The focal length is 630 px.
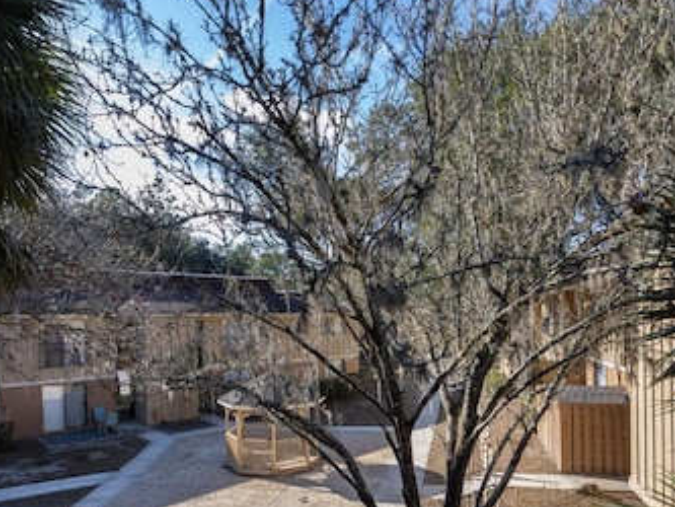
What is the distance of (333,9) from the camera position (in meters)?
3.87

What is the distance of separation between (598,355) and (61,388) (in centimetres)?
1521

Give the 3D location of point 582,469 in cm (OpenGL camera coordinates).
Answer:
(431, -383, -1087)

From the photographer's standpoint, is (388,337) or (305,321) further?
(305,321)

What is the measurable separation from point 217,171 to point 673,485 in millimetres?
3554

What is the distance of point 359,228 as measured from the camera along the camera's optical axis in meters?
4.08

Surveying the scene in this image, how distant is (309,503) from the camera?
9932mm

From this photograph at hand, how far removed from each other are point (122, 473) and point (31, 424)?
16.9ft

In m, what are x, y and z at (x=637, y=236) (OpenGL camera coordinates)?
(1.78, 0.09, -3.84)

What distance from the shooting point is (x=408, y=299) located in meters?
3.97

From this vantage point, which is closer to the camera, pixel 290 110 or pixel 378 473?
pixel 290 110

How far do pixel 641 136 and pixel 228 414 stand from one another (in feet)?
36.3

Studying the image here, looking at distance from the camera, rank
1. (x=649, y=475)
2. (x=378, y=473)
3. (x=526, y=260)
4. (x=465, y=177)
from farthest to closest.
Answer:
(x=378, y=473) > (x=649, y=475) > (x=465, y=177) > (x=526, y=260)

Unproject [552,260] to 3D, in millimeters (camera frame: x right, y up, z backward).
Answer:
(1351, -60, -4032)

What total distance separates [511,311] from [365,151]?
4.76 ft

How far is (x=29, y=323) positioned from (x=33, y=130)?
3.87m

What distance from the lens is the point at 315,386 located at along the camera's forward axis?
7053 millimetres

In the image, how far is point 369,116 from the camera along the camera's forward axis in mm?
4383

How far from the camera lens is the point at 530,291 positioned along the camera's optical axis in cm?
377

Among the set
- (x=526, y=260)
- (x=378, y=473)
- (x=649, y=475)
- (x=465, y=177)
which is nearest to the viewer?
(x=526, y=260)

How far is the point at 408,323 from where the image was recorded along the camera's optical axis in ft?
16.1

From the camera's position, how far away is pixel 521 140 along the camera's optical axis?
15.4 ft

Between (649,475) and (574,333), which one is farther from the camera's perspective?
(649,475)
